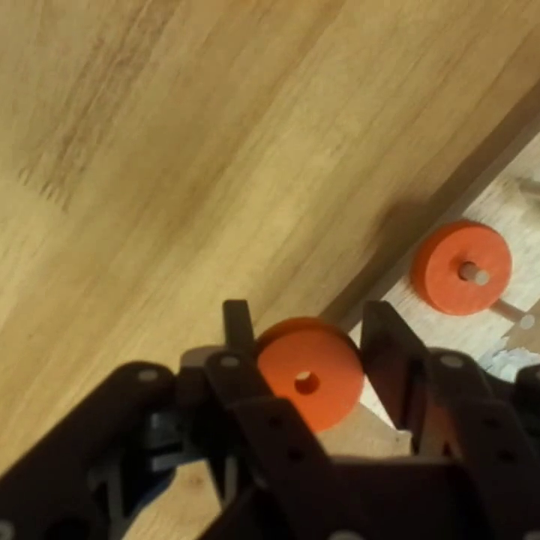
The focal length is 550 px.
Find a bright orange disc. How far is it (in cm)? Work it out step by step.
Location: (465, 242)
Edges: (441, 311), (484, 225)
Size in pixels = √((484 − 441)² + (311 − 225)²) = 96 px
Actual size ≈ 3.6 cm
Depth = focal length × actual size / size in pixels = 550 × 3.6 / 96 = 20.6 cm
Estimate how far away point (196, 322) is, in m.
0.227
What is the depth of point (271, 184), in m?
0.215
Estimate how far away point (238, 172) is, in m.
0.212
